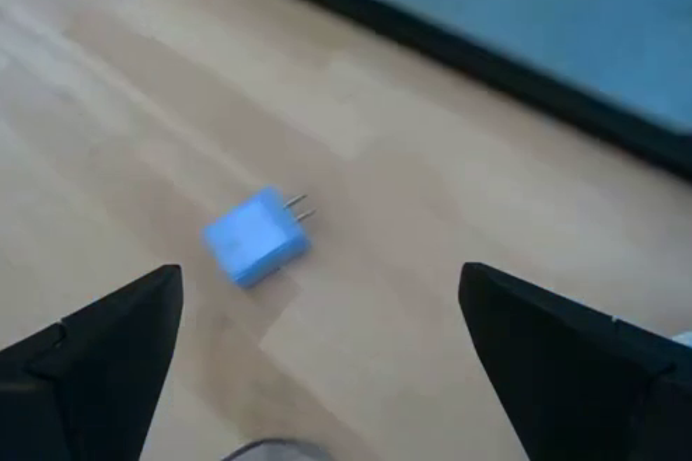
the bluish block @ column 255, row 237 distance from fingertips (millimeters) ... 185
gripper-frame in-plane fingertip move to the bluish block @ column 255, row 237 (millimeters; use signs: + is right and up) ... -29, -66
